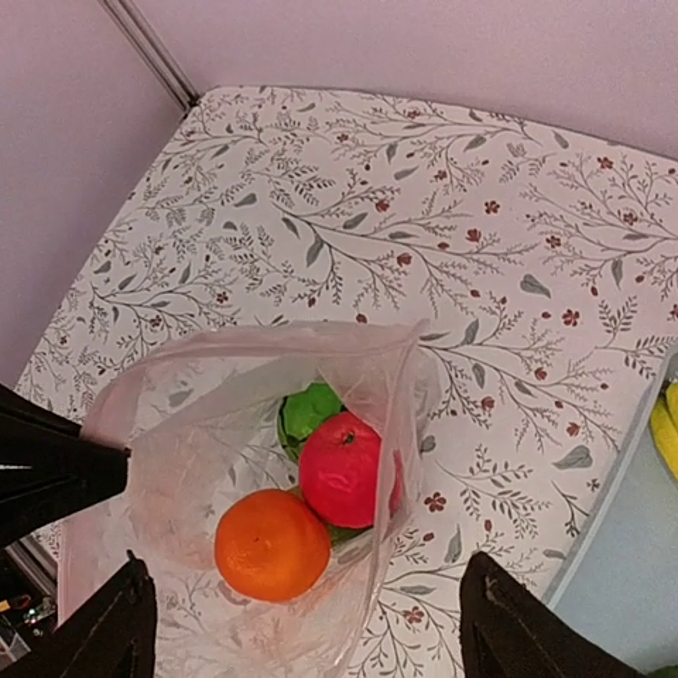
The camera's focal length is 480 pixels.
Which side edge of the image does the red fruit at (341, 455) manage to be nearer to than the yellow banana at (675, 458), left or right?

left

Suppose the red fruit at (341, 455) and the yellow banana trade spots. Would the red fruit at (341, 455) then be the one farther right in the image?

yes

